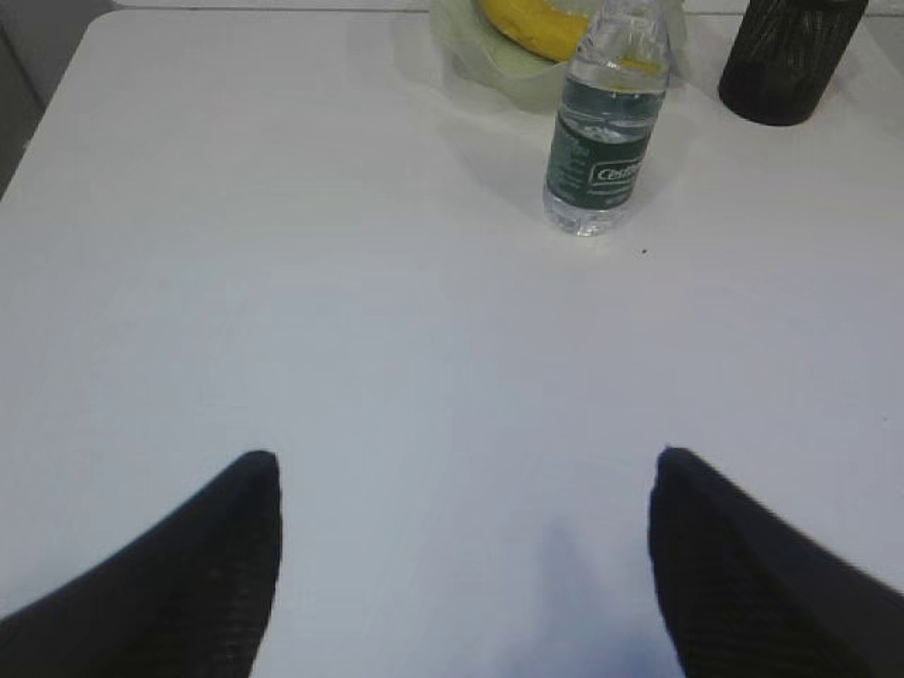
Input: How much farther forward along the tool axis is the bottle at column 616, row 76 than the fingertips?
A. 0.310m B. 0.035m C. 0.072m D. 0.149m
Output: A
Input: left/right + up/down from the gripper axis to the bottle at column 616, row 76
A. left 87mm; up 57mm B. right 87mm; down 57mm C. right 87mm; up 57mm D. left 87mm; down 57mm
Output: C
